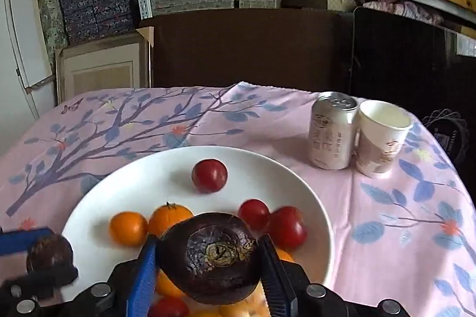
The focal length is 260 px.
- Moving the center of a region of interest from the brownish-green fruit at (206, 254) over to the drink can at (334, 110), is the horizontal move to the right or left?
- right
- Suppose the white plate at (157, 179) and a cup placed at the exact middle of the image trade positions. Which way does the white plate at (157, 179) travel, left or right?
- right
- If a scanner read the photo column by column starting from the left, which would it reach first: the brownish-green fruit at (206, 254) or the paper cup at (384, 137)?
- the brownish-green fruit
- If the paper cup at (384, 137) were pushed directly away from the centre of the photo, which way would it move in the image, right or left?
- right
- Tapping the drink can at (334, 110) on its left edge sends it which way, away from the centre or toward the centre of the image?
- away from the centre
